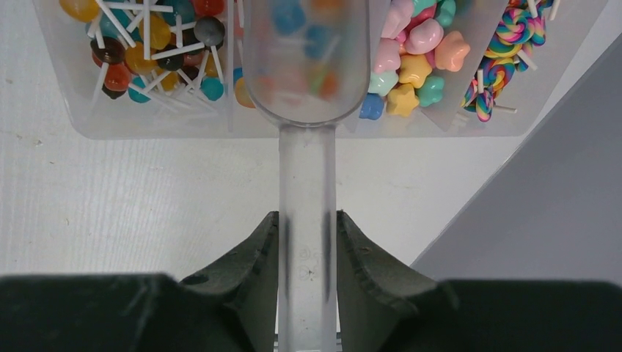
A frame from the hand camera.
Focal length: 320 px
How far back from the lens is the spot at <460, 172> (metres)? That's 0.332 m.
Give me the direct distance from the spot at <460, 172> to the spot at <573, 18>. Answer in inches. About 6.4 in, straight-line.
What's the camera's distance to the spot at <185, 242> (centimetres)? Looks like 28.6 cm.
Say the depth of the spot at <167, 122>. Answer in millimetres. Depth: 199 mm.
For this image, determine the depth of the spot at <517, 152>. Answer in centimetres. That's 37.0 cm.
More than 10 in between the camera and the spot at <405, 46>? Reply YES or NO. NO
